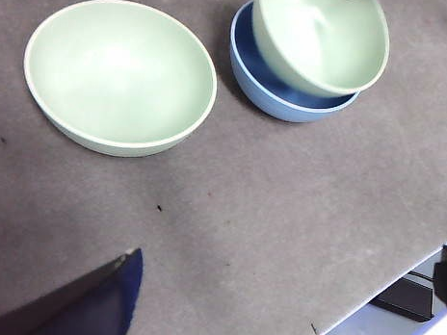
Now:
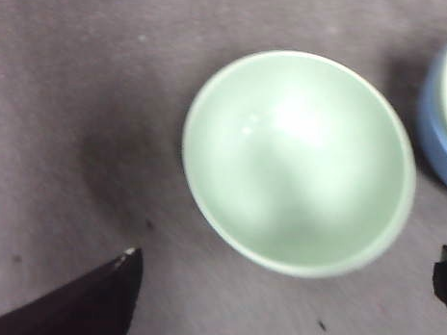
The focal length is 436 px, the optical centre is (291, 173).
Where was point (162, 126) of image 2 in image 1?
[13, 67]
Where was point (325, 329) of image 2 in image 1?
[161, 210]
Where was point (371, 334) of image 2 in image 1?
[200, 212]
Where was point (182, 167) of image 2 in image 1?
[32, 98]
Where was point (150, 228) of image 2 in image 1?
[5, 142]
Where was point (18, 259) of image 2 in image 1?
out of view
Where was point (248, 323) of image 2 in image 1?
[94, 208]
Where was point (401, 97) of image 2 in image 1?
[224, 49]
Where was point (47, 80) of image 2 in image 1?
out of view
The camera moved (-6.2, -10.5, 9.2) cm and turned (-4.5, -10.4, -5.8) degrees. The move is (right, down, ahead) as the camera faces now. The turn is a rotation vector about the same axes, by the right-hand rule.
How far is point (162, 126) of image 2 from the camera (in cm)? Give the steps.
Same point in image 1: (13, 67)
Lens distortion: small
Without the rotation = (13, 67) rotated by (4.5, 10.4, 5.8) degrees = (121, 19)
Disparity in y = 19 - 126 = -107 px
Pixels from centre = 19 - 173 = -154 px
Depth = (focal length * move down - pixels from centre * move ahead) / disparity = (436 * (-10.5) - (-154) * 9.2) / (-107) = (-4578 - (-1416.8)) / (-107) = -3161.2 / (-107) = 29.5 cm
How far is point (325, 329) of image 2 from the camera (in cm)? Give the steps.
Same point in image 1: (161, 210)
Lens distortion: small
Without the rotation = (161, 210) rotated by (4.5, 10.4, 5.8) degrees = (243, 166)
Disparity in y = 166 - 329 = -163 px
Pixels from centre = 166 - 173 = -7 px
Depth = (focal length * move down - pixels from centre * move ahead) / disparity = (436 * (-10.5) - (-7) * 9.2) / (-163) = (-4578 - (-64.4)) / (-163) = -4513.6 / (-163) = 27.7 cm
